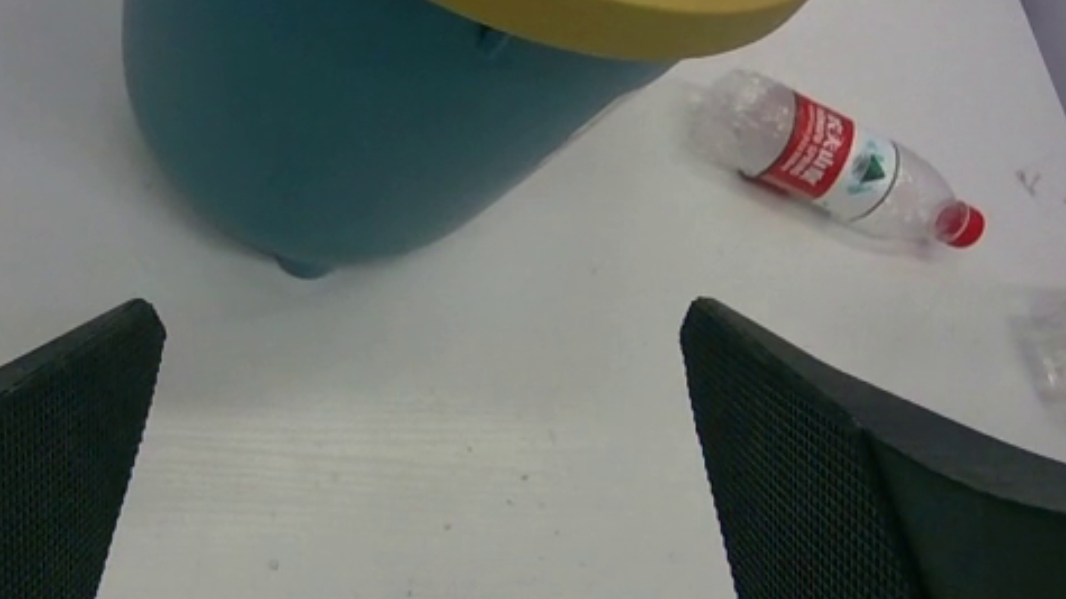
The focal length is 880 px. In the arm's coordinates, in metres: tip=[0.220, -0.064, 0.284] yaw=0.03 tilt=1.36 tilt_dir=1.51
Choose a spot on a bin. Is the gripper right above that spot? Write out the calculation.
Bin: at (310, 99)
Going straight down, the gripper lands at: (182, 560)
Error right in the image ≈ 0.000 m
Error up in the image ≈ 0.121 m
Image right, in the arm's axes = (cos(yaw), sin(yaw)) = (cos(0.03), sin(0.03)) = (1.000, 0.030)
Image up, in the arm's axes = (-sin(yaw), cos(yaw)) = (-0.030, 1.000)
Move = error right × image right + error up × image up = 0.000 × (1.000, 0.030) + 0.121 × (-0.030, 1.000) = (-0.004, 0.121) m
Goal = tip + move = (0.220, -0.064) + (-0.004, 0.121) = (0.216, 0.057) m
Distance to move = √((-0.004)² + 0.121²) = 0.121 m
Lined up (within 0.02 m)? 0.121 ≥ 0.02, so no
